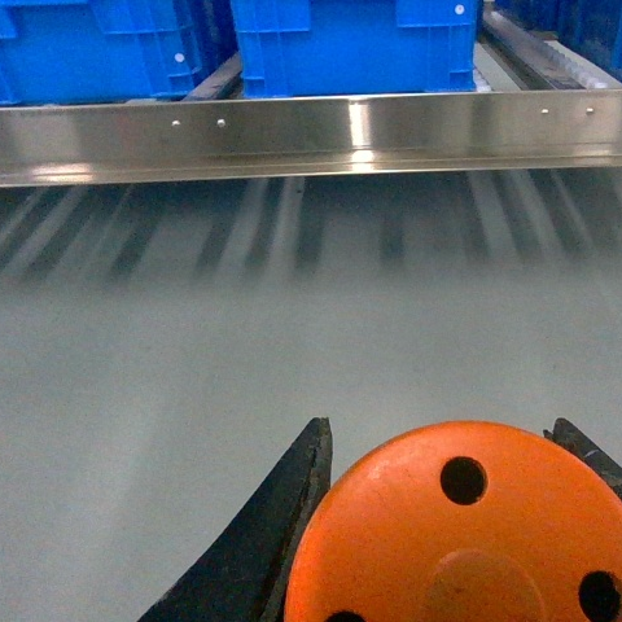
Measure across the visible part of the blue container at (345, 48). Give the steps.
Physical span ≈ 29.8 cm
Endpoints: (241, 48), (472, 48)
Span in pixels = 472 − 241 = 231 px
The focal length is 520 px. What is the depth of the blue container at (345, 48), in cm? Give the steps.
Distance from the camera = focal length × physical span ÷ span in pixels = 520 × 29.8 ÷ 231 = 67.1 cm
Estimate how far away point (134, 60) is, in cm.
70.9
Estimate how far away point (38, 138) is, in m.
0.678
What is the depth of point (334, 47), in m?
0.675
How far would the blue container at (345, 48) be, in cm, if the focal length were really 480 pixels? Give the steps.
Distance from the camera = focal length × physical span ÷ span in pixels = 480 × 29.8 ÷ 231 = 61.9 cm
